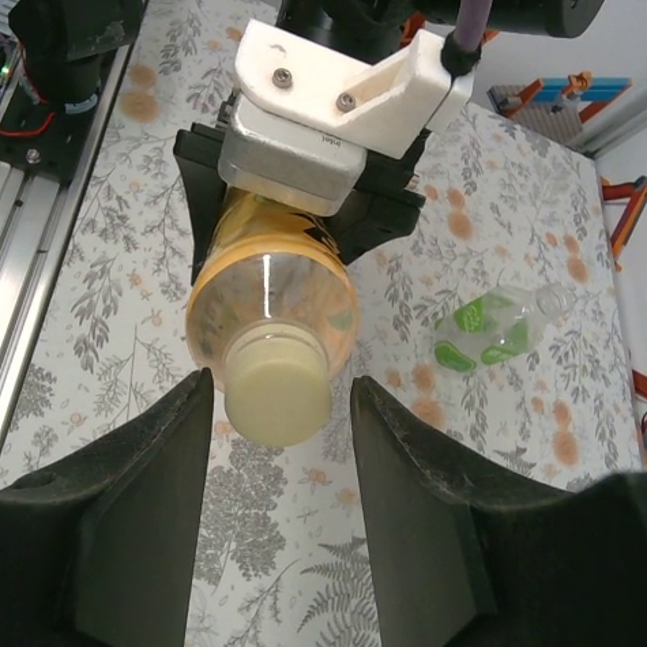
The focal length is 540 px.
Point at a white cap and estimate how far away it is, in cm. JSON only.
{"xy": [277, 384], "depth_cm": 14.5}
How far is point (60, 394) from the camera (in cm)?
42.3
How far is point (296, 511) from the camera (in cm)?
46.7
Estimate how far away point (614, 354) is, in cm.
71.3
